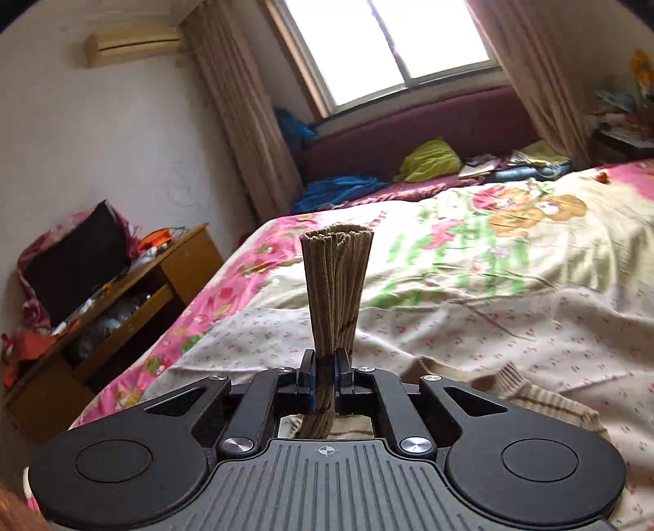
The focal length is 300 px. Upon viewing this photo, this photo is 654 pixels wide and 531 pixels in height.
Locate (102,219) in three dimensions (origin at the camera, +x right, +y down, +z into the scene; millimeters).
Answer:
(-1244, -340, 1319)

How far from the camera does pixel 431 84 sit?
1627mm

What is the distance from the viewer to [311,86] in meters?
1.969

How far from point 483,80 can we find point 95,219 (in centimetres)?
245.1

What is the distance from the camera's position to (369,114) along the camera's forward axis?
1.924 metres

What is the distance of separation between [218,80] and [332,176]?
1256 mm

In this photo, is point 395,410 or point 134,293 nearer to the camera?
point 395,410

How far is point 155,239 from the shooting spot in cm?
143.9

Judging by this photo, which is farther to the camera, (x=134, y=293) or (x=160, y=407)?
(x=134, y=293)

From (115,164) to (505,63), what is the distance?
2.426 metres

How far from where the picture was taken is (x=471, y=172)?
1382 mm

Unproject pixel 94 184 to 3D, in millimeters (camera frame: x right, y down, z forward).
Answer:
(-1398, -581, 1356)

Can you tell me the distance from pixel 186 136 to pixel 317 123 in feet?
3.309

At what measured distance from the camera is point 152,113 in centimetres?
166.8

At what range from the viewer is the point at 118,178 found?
149.8 centimetres

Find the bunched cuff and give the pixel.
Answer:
(337,282)

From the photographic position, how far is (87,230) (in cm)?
124.6

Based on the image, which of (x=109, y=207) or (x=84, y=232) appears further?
(x=109, y=207)
